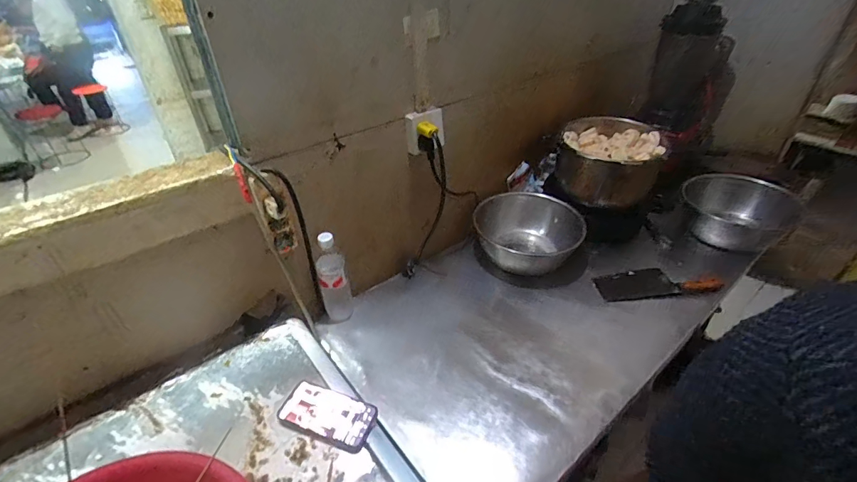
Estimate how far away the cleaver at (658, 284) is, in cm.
106.3
